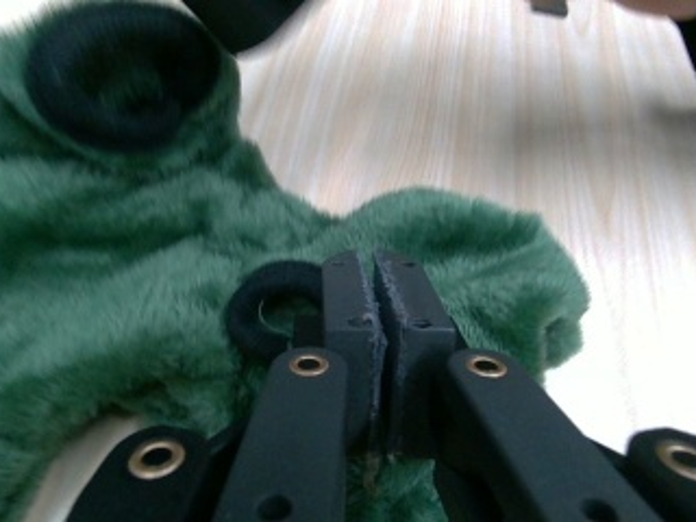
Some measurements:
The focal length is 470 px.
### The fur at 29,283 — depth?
I'd say 10.0cm.

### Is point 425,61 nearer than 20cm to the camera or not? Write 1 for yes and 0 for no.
0

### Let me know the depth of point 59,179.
Estimated at 10.8cm.

